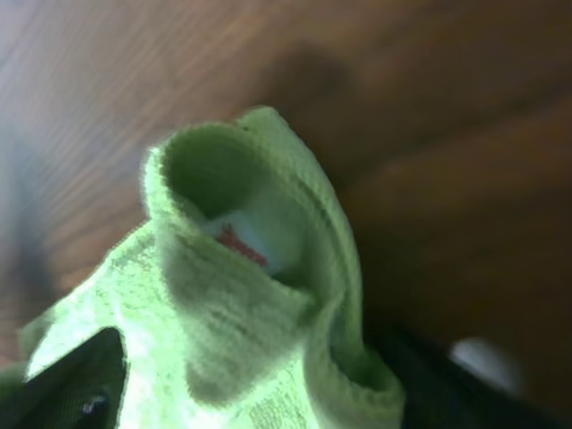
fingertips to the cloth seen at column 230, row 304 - 0.6 inches
